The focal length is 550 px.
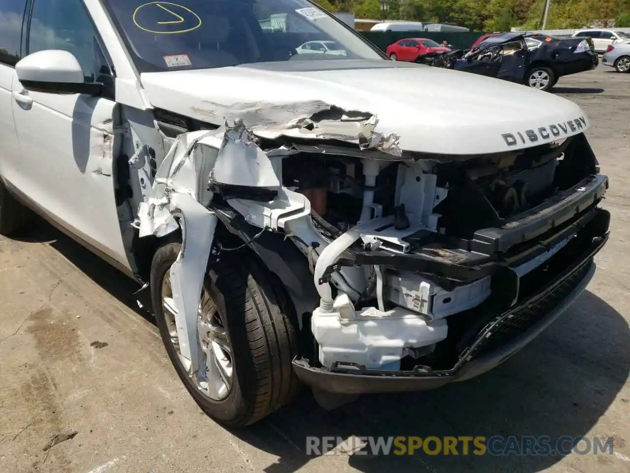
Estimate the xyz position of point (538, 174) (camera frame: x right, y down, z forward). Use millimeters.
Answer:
(979, -270, 2408)

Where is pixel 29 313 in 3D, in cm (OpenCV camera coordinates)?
(-181, 49, 348)

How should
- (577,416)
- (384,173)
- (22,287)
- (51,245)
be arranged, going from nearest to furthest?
(384,173) < (577,416) < (22,287) < (51,245)

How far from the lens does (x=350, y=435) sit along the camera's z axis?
8.11ft

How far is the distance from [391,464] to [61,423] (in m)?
1.51

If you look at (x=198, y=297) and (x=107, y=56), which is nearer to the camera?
(x=198, y=297)

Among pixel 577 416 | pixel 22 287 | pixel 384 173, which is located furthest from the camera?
pixel 22 287

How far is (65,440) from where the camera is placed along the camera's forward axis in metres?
2.43

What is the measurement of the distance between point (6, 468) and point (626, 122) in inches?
440

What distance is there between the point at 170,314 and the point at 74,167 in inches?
38.7

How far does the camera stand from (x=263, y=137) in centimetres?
202

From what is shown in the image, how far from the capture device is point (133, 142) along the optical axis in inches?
101

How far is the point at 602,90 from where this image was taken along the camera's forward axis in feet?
52.3

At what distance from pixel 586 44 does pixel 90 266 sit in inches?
541

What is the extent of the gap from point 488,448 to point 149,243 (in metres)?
1.82

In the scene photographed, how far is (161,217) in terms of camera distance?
2275 millimetres

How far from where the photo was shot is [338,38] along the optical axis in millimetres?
3525

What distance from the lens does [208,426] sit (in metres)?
2.52

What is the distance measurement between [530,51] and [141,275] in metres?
13.3

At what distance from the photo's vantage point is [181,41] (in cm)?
273

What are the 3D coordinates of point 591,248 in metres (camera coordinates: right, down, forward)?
(1.32, 0.06, 2.63)

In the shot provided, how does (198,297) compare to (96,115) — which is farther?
(96,115)

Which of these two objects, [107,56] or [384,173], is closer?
[384,173]
